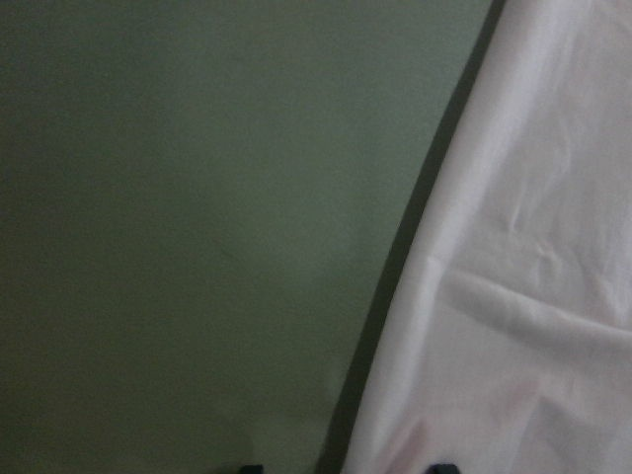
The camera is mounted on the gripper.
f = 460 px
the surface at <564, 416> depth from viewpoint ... 17.2 cm
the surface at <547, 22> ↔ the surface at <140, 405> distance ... 20.2 cm
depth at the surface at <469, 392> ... 16.7 cm
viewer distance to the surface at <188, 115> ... 15.4 cm
